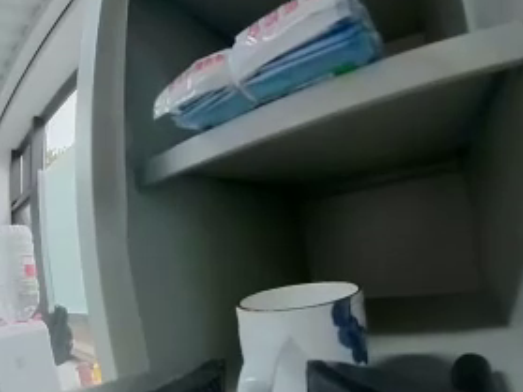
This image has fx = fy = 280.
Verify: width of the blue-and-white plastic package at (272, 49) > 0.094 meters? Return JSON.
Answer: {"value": false}
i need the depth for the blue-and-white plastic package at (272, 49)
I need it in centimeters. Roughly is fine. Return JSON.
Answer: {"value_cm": 13}
